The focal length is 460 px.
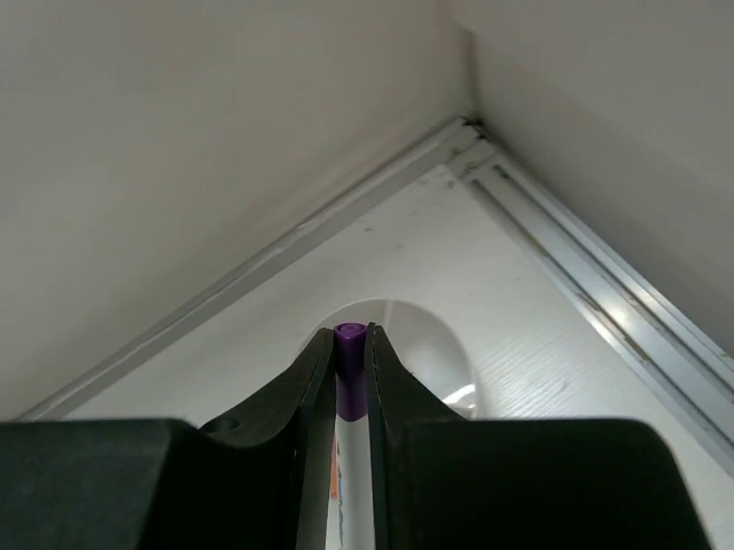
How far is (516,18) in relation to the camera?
34.5 cm

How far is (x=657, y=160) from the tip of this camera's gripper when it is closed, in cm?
27.4

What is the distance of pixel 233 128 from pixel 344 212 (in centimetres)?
16.6

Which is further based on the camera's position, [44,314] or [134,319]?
[134,319]

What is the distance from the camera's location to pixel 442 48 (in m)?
0.457

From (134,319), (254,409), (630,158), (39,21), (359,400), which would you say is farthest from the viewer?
(134,319)

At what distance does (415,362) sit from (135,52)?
309mm

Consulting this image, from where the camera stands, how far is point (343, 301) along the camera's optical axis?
474 mm

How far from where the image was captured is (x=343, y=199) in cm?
54.3

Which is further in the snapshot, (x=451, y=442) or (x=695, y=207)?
(x=695, y=207)

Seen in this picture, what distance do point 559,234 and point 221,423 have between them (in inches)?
17.21

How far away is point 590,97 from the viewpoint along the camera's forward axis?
0.328 meters

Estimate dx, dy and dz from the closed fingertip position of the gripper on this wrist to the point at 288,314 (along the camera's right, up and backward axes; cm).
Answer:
(-8.2, -2.0, -34.0)

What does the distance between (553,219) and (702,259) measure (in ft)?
0.494

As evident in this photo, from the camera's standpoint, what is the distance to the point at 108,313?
0.504 meters

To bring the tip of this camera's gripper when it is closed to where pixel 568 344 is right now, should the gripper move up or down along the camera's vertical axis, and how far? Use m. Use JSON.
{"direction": "down", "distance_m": 0.038}

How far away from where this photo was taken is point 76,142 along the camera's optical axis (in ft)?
1.145

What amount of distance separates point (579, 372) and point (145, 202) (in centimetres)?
41.5

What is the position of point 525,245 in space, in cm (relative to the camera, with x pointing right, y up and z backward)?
(15.7, 3.3, -45.3)

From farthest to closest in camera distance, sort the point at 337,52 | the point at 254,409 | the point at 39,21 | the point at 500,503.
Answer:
the point at 337,52, the point at 39,21, the point at 254,409, the point at 500,503

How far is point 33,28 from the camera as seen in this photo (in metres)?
0.285

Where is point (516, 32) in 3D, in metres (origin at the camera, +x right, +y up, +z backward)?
(0.117, 0.195, -0.356)

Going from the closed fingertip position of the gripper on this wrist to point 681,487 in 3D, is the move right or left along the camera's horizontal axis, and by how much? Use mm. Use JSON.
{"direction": "right", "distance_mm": 26}

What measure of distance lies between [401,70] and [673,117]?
0.263 metres

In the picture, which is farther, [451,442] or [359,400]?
[359,400]

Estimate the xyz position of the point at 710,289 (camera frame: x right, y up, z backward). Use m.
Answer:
(0.258, -0.008, -0.338)

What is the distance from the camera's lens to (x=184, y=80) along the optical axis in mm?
355
